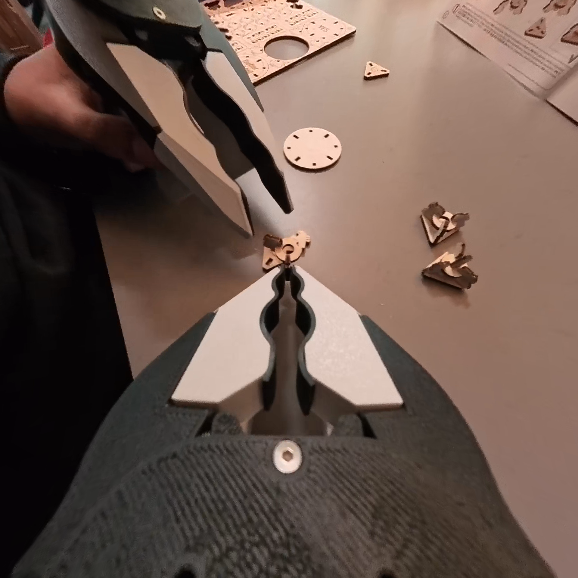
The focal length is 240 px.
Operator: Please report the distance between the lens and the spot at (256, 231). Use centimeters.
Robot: About 19.2 cm from the camera.
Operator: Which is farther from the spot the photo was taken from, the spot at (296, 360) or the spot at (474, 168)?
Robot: It would be the spot at (474, 168).
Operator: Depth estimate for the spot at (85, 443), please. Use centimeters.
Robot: Looks like 14.7 cm.
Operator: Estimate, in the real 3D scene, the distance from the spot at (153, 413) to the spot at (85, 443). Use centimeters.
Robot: Roughly 13.9 cm in a straight line.
